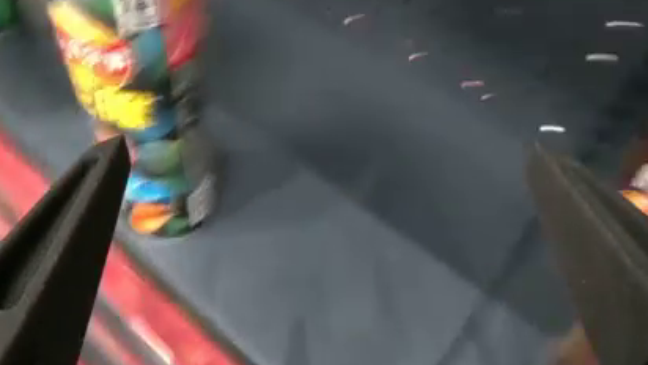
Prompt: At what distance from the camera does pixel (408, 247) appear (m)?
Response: 0.374

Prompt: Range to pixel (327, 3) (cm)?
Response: 49.7

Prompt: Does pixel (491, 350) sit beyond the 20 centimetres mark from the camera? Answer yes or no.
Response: yes

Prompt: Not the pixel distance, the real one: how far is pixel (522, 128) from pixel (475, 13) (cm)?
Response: 10.5

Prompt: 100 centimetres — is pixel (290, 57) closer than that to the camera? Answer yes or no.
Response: yes

